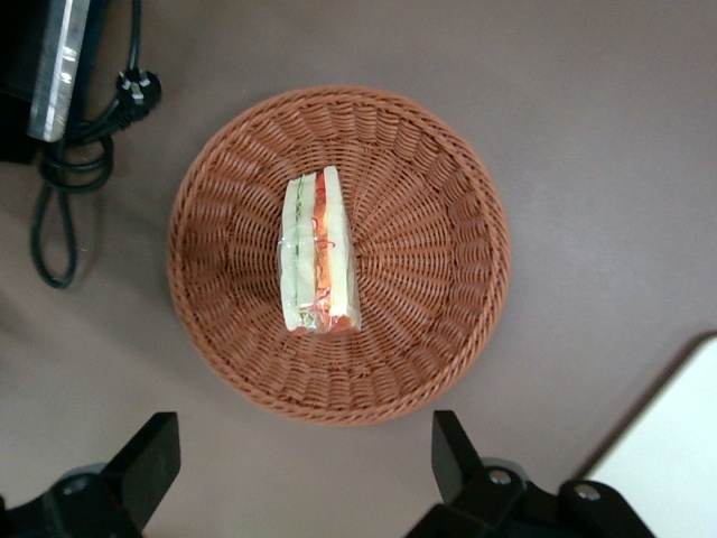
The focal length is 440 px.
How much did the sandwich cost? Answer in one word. Unknown
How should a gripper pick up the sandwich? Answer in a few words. Gently, without squashing it
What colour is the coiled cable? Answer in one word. Black
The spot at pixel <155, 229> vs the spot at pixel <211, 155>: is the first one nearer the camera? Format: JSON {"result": false}
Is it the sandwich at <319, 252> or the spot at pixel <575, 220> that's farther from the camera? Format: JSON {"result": "spot at pixel <575, 220>"}
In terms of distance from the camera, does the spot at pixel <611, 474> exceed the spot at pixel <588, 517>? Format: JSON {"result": true}
